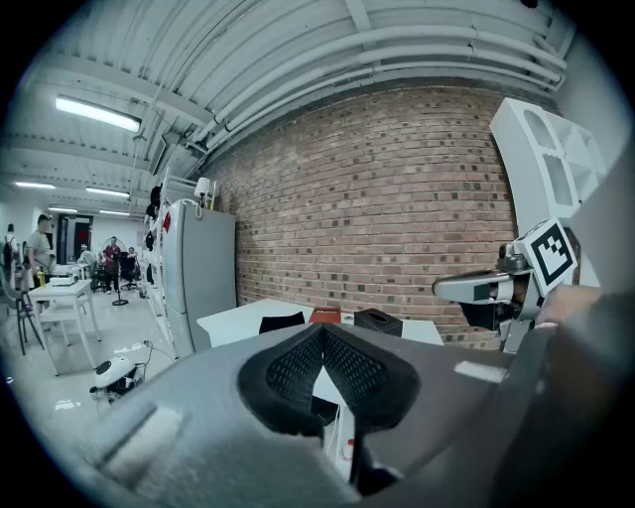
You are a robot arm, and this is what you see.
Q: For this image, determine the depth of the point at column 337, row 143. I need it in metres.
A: Around 0.940 metres.
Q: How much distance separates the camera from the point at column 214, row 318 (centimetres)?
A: Around 73.6 centimetres.
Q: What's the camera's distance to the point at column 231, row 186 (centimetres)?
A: Around 146.8 centimetres.
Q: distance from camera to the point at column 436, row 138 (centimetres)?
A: Around 66.0 centimetres.
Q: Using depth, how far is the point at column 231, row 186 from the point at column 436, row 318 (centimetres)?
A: Around 215.1 centimetres.
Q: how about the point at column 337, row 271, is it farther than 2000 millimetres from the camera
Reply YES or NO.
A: NO.
